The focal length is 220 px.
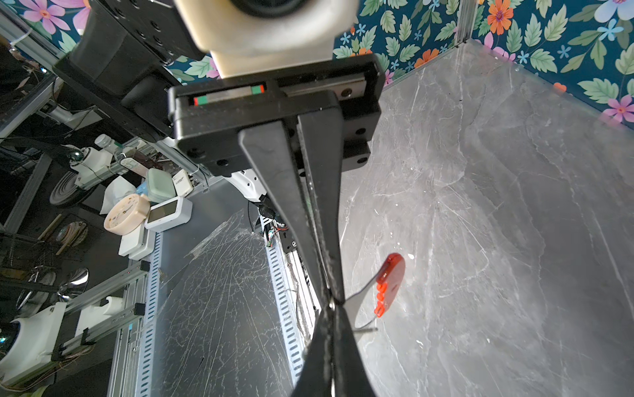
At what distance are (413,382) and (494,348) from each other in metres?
0.148

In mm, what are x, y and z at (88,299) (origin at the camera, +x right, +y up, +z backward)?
(-736, -303, -667)

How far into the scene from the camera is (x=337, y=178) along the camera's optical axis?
0.319ft

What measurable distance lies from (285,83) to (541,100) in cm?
73.7

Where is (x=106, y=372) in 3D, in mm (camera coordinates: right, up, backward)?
(-579, -429, -568)

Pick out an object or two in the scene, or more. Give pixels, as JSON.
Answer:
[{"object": "keyring", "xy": [357, 304]}, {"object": "red strip", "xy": [389, 281]}]

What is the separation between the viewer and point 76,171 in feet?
3.179

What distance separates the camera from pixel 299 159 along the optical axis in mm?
104

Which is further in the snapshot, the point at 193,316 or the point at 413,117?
the point at 413,117

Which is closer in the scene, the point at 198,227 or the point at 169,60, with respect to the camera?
the point at 169,60

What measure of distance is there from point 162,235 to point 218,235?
0.229m

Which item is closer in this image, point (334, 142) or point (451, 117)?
point (334, 142)

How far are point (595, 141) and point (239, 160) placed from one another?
28.54 inches

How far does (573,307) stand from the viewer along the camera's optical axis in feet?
1.220

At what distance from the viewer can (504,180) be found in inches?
19.62

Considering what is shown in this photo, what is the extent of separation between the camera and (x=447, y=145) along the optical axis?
0.581 metres

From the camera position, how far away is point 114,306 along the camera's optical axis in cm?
62.3

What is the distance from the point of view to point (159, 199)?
2.421 feet
